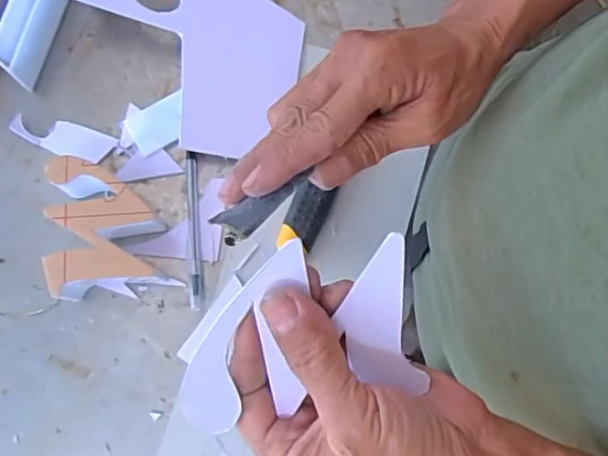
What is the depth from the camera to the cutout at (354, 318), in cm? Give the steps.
Edges: (188, 420), (427, 373)
Real span across the line of sight ≈ 10.7 cm
Span in the image = √((427 - 188)² + (420 - 373)²) = 244 px
Focal length ≈ 580 px
Distance = focal length × real span / span in the image = 580 × 10.7 / 244 = 25.4 cm
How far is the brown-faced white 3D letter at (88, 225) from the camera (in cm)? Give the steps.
Edges: (59, 156), (59, 297)
Real span across the line of sight ≈ 11.3 cm
Span in the image = 297 - 156 = 141 px
Distance = focal length × real span / span in the image = 580 × 11.3 / 141 = 46.5 cm
